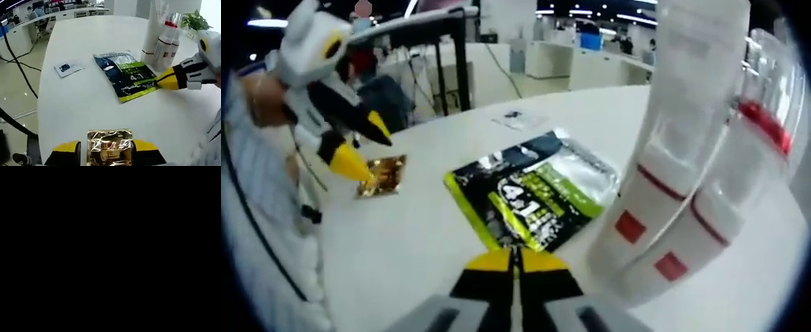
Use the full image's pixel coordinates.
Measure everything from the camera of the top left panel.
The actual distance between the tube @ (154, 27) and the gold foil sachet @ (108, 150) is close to twenty-five centimetres.
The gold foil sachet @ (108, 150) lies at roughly eleven centimetres from the camera.
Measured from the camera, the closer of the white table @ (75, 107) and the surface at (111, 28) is the white table @ (75, 107).
